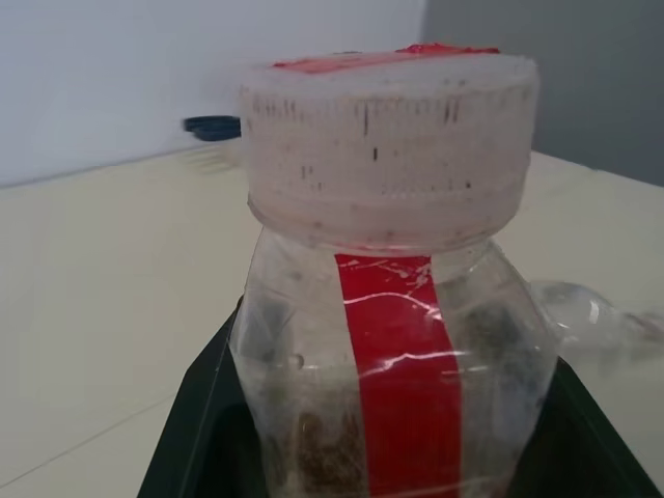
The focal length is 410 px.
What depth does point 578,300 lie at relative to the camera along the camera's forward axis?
1.025 ft

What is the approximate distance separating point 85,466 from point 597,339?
0.323 meters

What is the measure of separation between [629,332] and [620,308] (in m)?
0.026

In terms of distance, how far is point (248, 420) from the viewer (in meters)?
0.062

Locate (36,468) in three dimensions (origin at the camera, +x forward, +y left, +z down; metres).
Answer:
(0.204, 0.148, 0.109)

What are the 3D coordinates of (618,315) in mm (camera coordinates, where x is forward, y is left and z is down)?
(302, -215, 47)

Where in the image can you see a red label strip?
(396, 363)

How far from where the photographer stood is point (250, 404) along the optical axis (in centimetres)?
6.2

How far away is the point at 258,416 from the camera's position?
0.202ft

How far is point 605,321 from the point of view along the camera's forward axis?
11.69 inches

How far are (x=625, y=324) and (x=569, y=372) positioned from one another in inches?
11.22

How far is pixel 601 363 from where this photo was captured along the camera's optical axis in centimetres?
26.5

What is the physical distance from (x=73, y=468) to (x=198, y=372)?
0.637 feet

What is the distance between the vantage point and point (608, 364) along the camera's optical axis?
10.43 inches

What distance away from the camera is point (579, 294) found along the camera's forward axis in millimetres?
318
